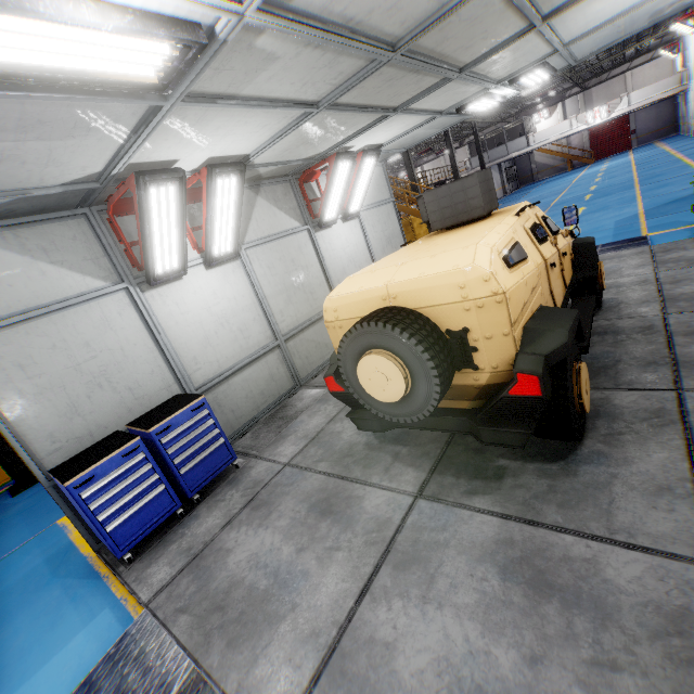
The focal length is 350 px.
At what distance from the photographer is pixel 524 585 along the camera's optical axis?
2.36m

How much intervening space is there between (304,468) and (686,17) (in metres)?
40.1

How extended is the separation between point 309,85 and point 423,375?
3258mm

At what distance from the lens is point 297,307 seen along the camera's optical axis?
733 cm

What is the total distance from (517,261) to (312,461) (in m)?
3.34

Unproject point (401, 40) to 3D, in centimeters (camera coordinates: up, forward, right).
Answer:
(303, 343, 54)

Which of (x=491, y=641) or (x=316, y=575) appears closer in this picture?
(x=491, y=641)

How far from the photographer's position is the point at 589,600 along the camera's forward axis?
7.07 feet

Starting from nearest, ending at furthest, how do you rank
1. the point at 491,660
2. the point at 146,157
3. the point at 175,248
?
the point at 491,660 → the point at 146,157 → the point at 175,248

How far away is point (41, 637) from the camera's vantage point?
3697 mm

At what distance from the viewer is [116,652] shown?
9.91ft

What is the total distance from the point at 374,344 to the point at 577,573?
2.10 meters

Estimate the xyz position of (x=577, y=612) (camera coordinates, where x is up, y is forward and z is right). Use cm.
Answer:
(-162, 212, 141)

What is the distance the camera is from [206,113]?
3.41 metres

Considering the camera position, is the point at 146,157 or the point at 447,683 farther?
the point at 146,157

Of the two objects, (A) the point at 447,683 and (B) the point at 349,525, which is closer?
(A) the point at 447,683

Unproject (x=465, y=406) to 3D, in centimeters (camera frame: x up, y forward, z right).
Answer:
(-57, 336, 115)

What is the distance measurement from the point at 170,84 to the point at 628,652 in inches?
180

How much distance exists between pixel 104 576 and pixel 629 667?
5.18m

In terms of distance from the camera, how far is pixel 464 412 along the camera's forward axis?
3338 millimetres

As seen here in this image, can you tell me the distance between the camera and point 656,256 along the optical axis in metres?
6.96

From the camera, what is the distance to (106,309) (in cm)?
472

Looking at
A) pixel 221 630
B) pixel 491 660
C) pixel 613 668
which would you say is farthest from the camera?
pixel 221 630
